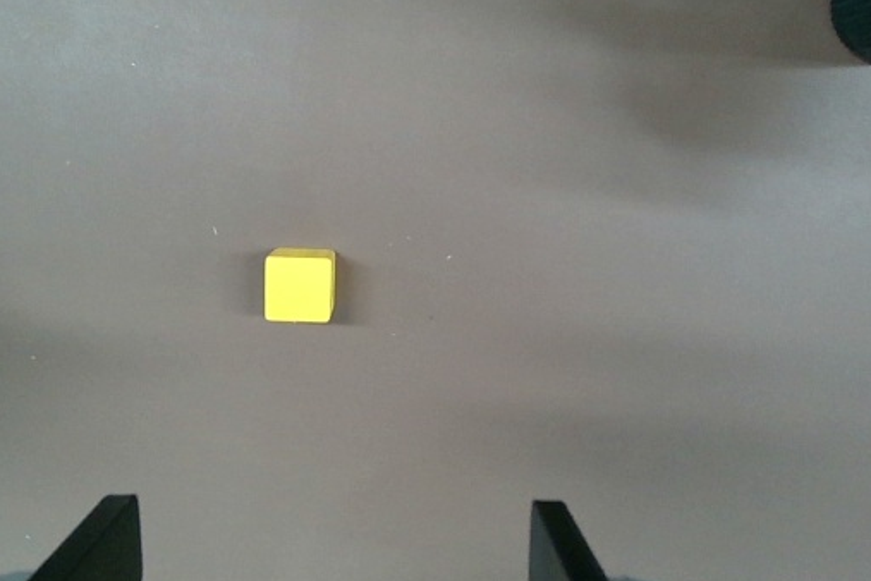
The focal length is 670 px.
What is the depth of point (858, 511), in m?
0.577
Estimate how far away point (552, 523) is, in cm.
13.4
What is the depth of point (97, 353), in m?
0.565
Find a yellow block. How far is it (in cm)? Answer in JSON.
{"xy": [299, 275], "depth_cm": 49.9}
